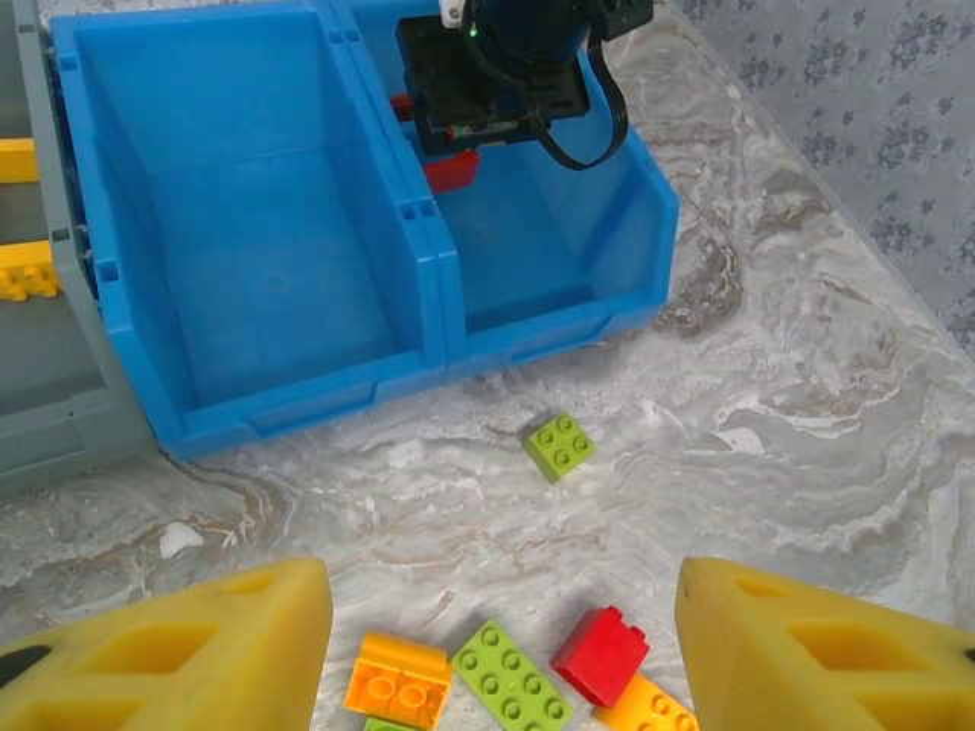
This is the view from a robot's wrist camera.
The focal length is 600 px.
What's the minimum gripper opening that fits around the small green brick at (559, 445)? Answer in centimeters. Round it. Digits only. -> 4
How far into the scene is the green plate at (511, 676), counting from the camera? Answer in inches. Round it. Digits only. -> 12
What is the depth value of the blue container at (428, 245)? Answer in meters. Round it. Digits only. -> 0.30
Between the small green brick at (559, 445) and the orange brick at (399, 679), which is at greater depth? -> small green brick
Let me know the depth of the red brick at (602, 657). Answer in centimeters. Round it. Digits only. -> 31
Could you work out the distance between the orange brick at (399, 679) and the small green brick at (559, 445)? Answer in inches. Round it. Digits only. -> 6
